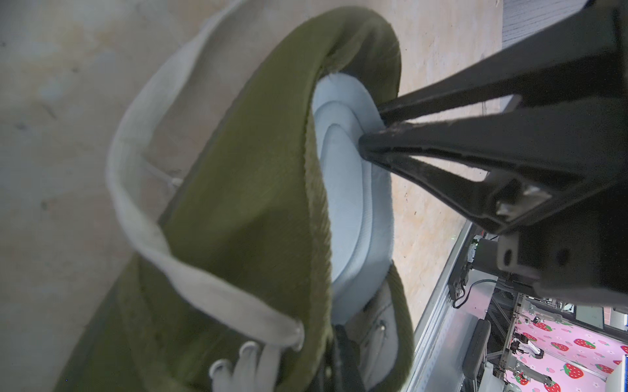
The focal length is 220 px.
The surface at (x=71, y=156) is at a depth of 2.8 inches.
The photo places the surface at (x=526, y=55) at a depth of 2.6 inches.
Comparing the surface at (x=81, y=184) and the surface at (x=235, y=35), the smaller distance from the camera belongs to the surface at (x=81, y=184).
